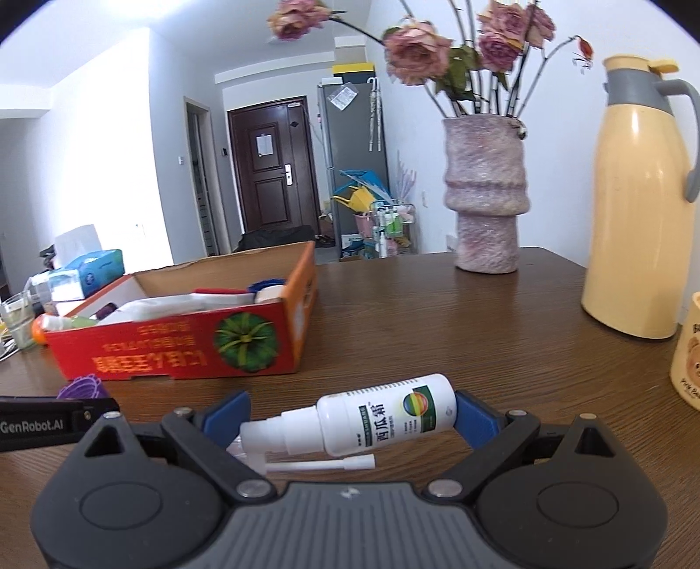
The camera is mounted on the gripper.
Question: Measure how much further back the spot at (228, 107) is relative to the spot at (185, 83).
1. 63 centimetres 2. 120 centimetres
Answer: 2. 120 centimetres

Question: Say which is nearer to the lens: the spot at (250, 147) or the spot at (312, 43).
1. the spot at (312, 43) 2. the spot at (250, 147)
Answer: 1. the spot at (312, 43)

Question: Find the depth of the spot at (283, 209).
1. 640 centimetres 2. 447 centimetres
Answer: 2. 447 centimetres

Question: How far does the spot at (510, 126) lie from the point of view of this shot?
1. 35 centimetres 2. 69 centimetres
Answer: 1. 35 centimetres

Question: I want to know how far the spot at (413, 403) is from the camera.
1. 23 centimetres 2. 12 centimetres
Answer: 2. 12 centimetres

